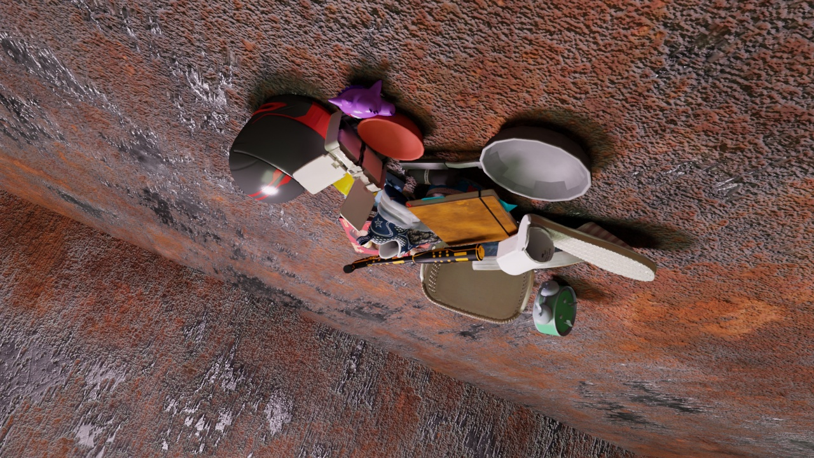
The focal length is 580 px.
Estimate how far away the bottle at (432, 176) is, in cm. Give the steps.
Edges: (407, 174), (458, 175)
Physical size parallel to the image plane ~ 9.6 cm
Apparent size = sqrt((458 - 407)**2 + (175 - 174)**2) = 51 px
Distance from the camera = focal length * physical size / apparent size = 580 * 9.6 / 51 = 109.2 cm
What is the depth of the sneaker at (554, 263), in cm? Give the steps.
Edges: (473, 261), (582, 261)
Physical size parallel to the image plane ~ 22.7 cm
Apparent size = 582 - 473 = 109 px
Distance from the camera = focal length * physical size / apparent size = 580 * 22.7 / 109 = 120.8 cm
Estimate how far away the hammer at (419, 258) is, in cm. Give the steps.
Edges: (343, 267), (484, 251)
Physical size parallel to the image plane ~ 30.8 cm
Apparent size = sqrt((484 - 343)**2 + (267 - 251)**2) = 142 px
Distance from the camera = focal length * physical size / apparent size = 580 * 30.8 / 142 = 125.8 cm
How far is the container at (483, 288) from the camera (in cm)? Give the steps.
Edges: (419, 275), (530, 295)
Physical size parallel to the image plane ~ 25.8 cm
Apparent size = sqrt((530 - 419)**2 + (295 - 275)**2) = 113 px
Distance from the camera = focal length * physical size / apparent size = 580 * 25.8 / 113 = 132.4 cm
